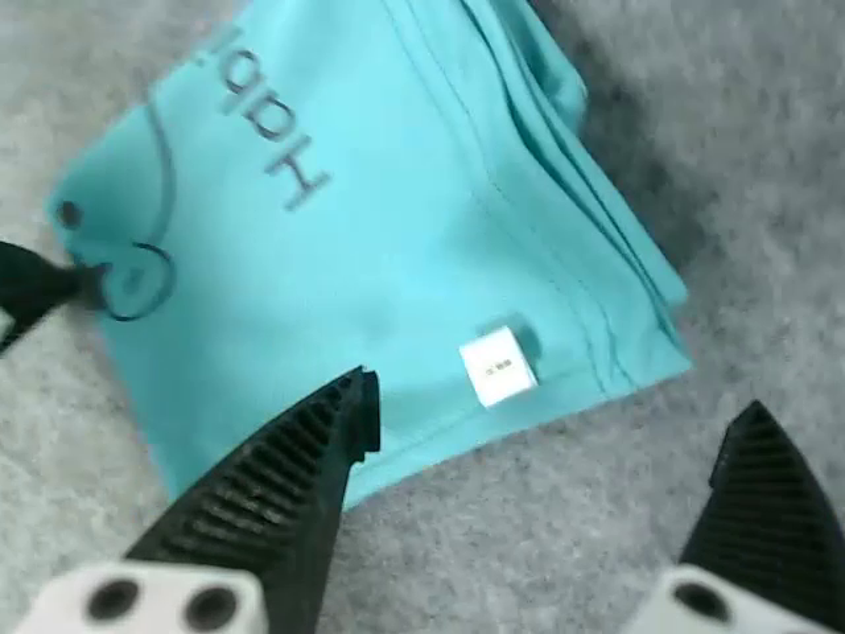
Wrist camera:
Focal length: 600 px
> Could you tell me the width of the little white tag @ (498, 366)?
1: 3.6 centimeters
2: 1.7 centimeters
2: 1.7 centimeters
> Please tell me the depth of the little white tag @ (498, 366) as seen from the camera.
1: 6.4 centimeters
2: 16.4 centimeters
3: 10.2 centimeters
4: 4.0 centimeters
2: 16.4 centimeters
